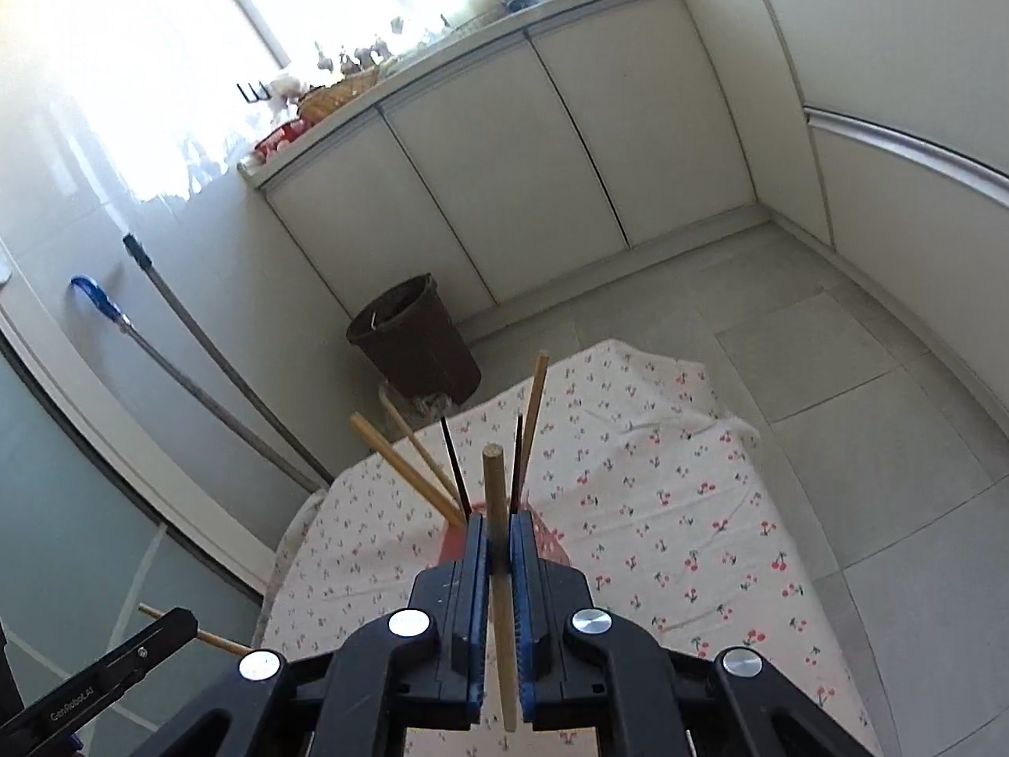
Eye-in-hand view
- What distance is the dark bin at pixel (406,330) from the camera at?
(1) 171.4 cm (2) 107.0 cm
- 2
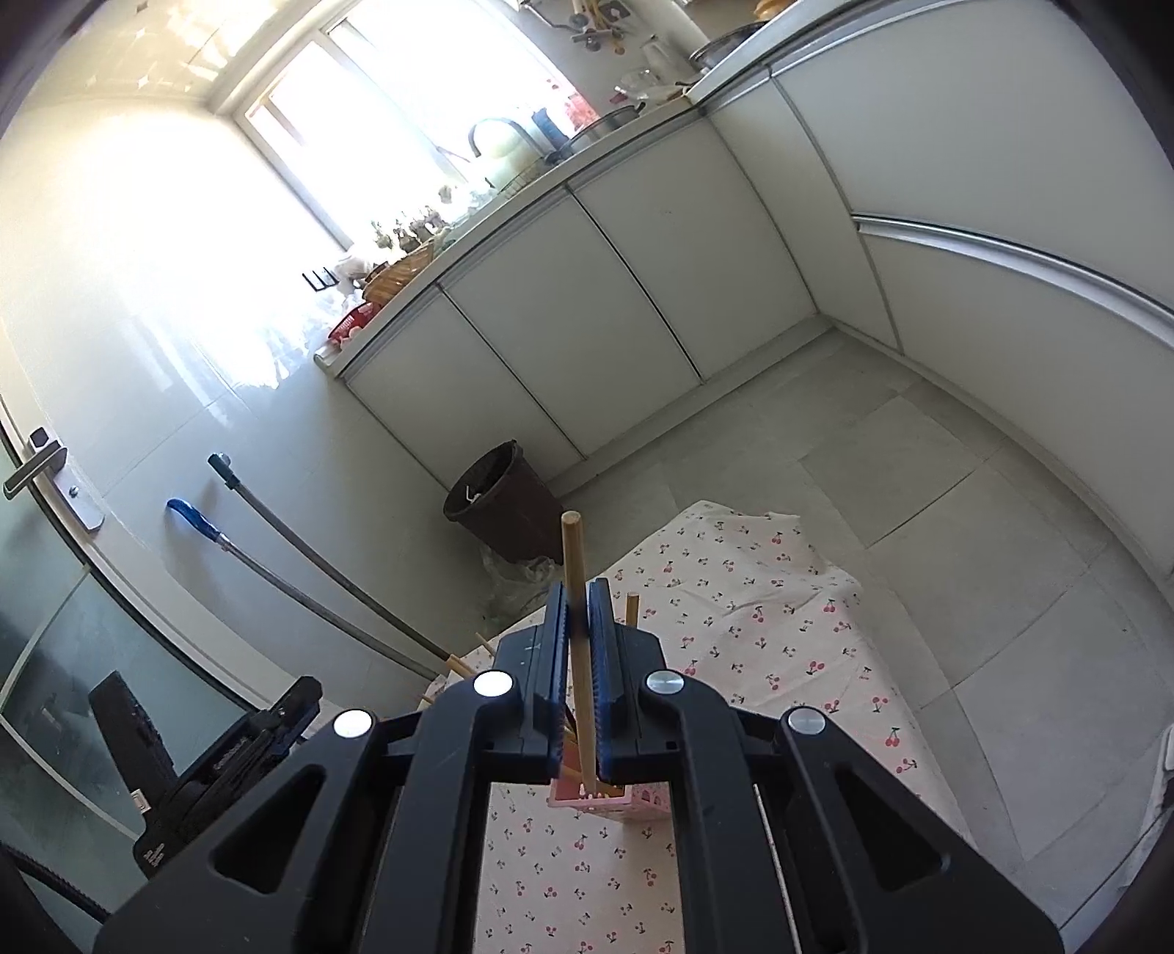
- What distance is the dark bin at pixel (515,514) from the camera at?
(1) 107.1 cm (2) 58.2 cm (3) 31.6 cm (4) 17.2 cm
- 1
